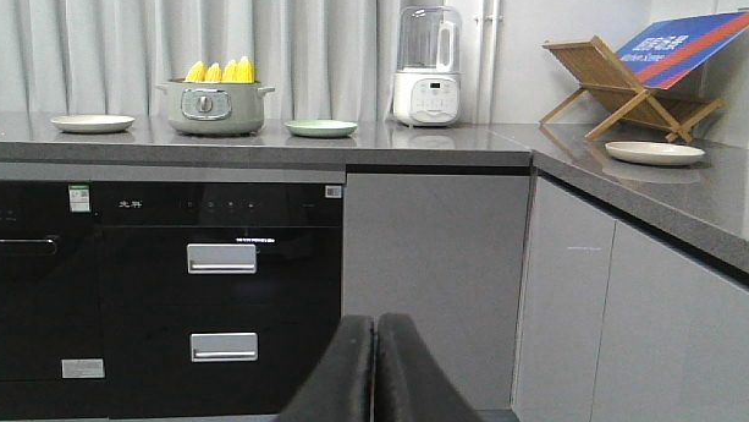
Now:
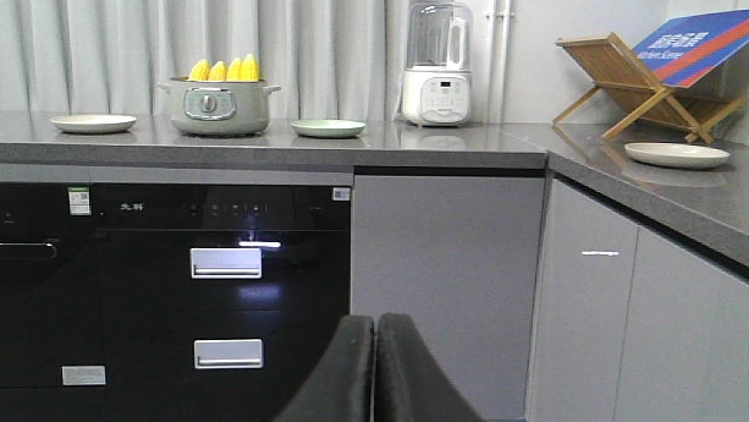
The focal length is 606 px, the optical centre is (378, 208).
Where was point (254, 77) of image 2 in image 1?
[249, 79]
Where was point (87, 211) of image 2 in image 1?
[86, 208]
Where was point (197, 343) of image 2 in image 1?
[193, 336]
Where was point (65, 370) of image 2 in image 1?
[64, 363]
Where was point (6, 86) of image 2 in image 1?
[5, 87]
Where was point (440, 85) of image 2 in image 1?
[430, 86]
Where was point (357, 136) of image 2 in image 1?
[349, 136]
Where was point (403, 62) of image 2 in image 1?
[394, 65]
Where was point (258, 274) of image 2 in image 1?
[253, 269]
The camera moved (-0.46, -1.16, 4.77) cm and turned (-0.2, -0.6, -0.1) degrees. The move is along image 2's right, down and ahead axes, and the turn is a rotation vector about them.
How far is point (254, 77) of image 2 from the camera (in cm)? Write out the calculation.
Match in image 1: (249, 79)
Lens distortion: small
With the camera's turn undone = (249, 79) rotated by (0.2, 0.6, 0.1) degrees = (256, 77)
Disparity in x = 256 - 254 = 2 px, too small to triangulate
Depth by eye ≈ 158.9 cm
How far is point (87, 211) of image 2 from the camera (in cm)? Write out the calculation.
Match in image 1: (86, 208)
Lens distortion: small
With the camera's turn undone = (86, 208) rotated by (0.2, 0.6, 0.1) degrees = (94, 205)
Disparity in x = 94 - 87 = 7 px, too small to triangulate
Depth by eye ≈ 139.4 cm
